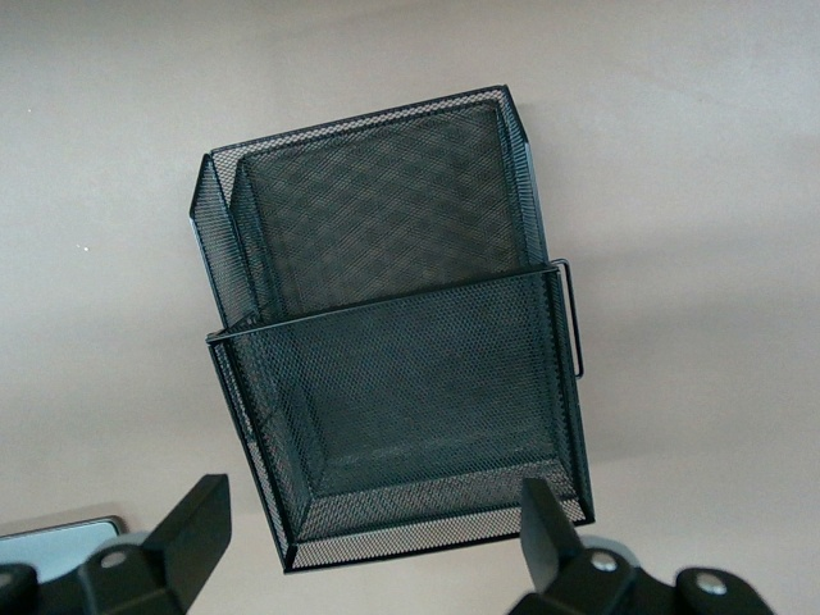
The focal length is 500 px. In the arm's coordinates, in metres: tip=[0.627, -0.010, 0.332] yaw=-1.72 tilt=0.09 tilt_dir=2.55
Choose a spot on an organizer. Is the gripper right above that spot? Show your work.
Organizer: at (437, 368)
Going straight down, the gripper lands at: (411, 303)
Gap right in the image ≈ 0.025 m
Gap up in the image ≈ -0.066 m
Image right, in the arm's axes = (cos(yaw), sin(yaw)) = (cos(-1.72), sin(-1.72)) = (-0.149, -0.989)
Image up, in the arm's axes = (-sin(yaw), cos(yaw)) = (0.989, -0.149)
Move = gap right × image right + gap up × image up = 0.025 × (-0.149, -0.989) + (-0.066) × (0.989, -0.149) = (-0.069, -0.015) m
New position = tip + move = (0.627, -0.010) + (-0.069, -0.015) = (0.558, -0.025) m
Length of the move = √((-0.069)² + (-0.015)²) = 0.071 m
Lined up (within 0.02 m)? 0.071 ≥ 0.02, so no
